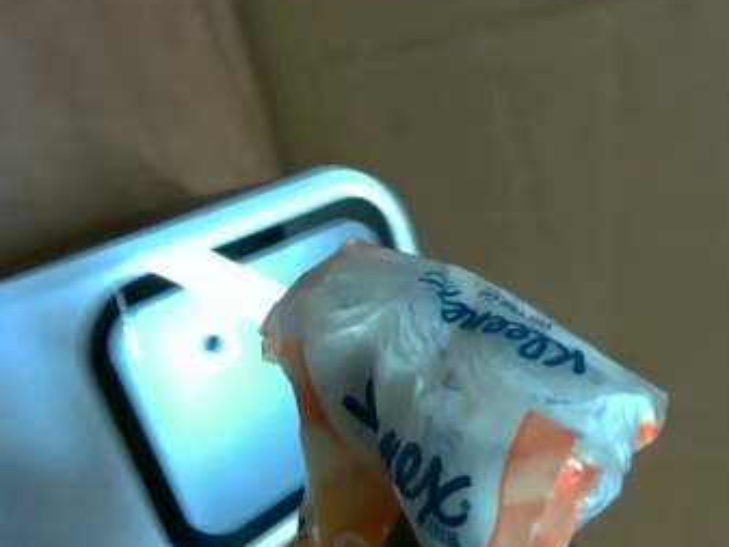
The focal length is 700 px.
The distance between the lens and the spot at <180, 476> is 0.166 m.
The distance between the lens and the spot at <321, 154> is 0.299 m.
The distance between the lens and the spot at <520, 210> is 0.258 m.
